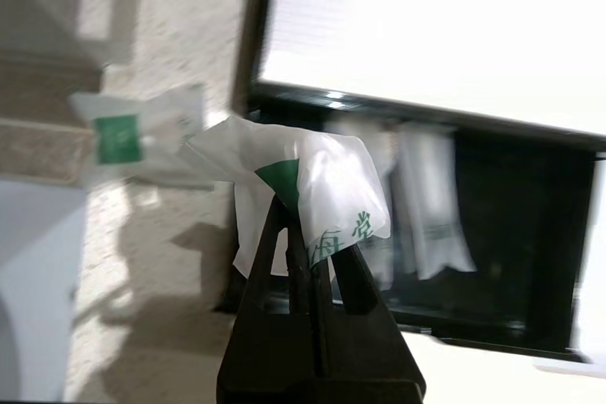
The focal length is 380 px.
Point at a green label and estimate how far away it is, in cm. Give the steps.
Pixel: (118, 136)
Edges: (116, 116), (121, 163)
Size in pixels = √((121 − 116)² + (163 − 116)²) = 47 px
True size ≈ 3.3 cm
Depth = focal length × true size / size in pixels = 380 × 3.3 / 47 = 26.7 cm
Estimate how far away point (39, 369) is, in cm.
25.8
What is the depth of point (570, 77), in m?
0.22
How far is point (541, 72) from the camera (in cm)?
22.2
